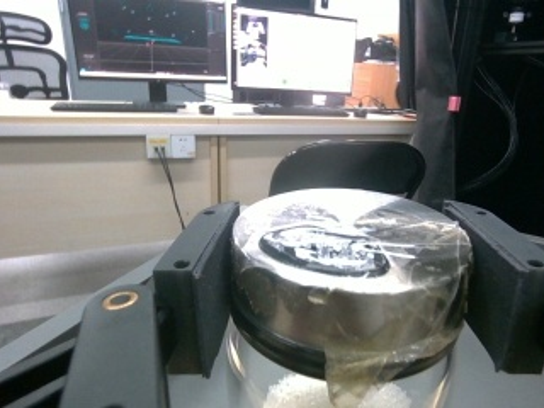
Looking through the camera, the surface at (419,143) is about 1.6 metres away.
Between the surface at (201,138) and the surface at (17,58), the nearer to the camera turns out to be the surface at (201,138).
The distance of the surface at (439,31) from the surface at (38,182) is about 1.6 metres.
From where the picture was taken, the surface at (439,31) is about 1.4 metres away.
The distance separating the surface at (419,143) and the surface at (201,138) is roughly 0.9 metres.
